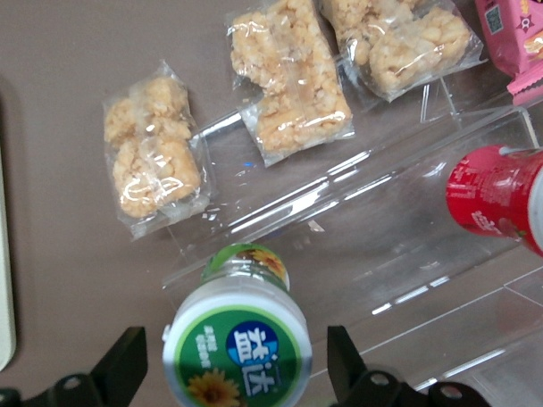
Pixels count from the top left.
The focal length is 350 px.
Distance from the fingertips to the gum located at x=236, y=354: 32 mm.
